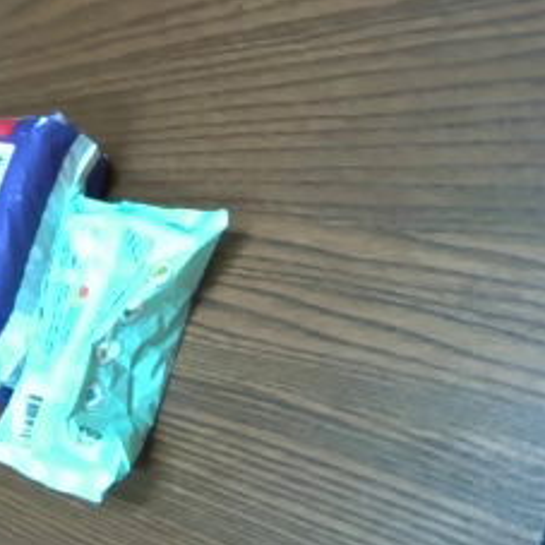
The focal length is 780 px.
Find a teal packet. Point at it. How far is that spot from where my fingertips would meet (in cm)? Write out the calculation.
Where the fingertips would meet: at (156, 541), depth ≈ 9.5 cm
Teal packet: at (135, 248), depth ≈ 31.9 cm
Ahead = object depth - fingertip depth = 31.9 - 9.5 = 22.4 cm
Right of the fingertips ≈ -0.9 cm
Down from the fingertips ≈ -3.8 cm
Distance = sqrt(ahead^2 + right^2 + down^2) = sqrt(22.4^2 + (-0.9)^2 + (-3.8)^2) = 22.7 cm
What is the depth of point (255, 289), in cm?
32.0
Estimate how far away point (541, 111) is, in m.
0.278
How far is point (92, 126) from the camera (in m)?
0.399
